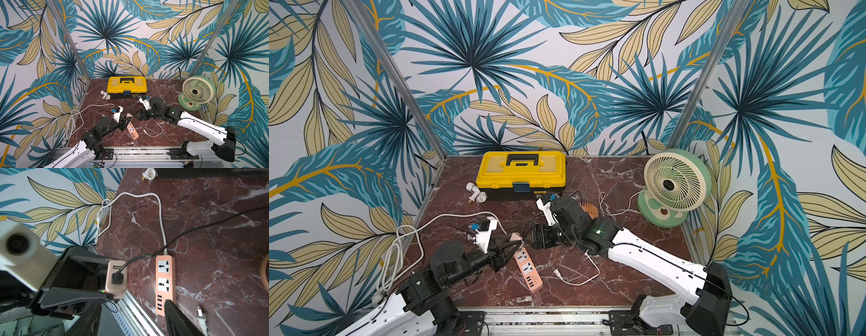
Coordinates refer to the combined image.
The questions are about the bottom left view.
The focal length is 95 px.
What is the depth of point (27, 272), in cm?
11.5
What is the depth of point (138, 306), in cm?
35.0
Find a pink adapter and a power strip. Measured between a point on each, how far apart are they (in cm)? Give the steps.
Pink adapter: pixel (116, 288), depth ≈ 11.1 cm
Power strip: pixel (165, 276), depth ≈ 27.5 cm
Difference across the image ≈ 11.9 cm
Depth difference = 27.5 − 11.1 = 16.4 cm
Total distance = √(difference across the image² + depth difference²) = √(11.9² + 16.4²) = 20.3 cm
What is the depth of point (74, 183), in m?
0.463
